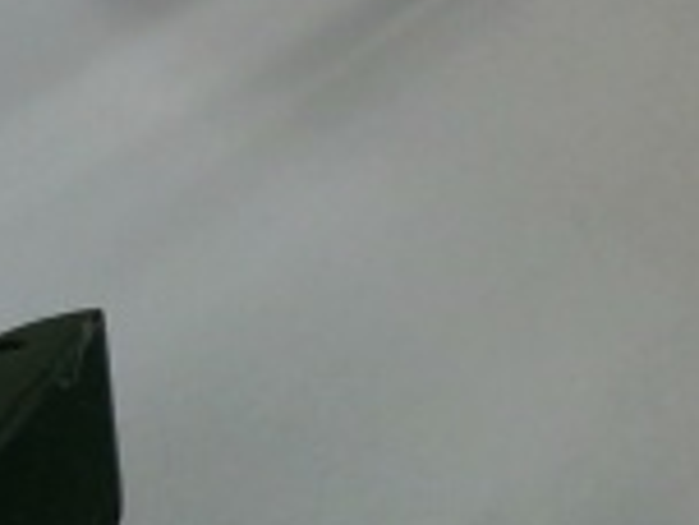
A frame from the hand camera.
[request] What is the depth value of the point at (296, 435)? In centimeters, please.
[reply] 16.8 centimeters.
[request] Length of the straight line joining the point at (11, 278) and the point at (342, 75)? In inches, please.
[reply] 3.3 inches.
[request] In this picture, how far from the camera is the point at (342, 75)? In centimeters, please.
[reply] 22.8 centimeters.
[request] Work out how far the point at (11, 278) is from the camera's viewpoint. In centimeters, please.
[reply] 19.6 centimeters.
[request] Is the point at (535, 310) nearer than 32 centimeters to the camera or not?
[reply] Yep.
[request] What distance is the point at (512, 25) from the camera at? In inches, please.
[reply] 9.3 inches.
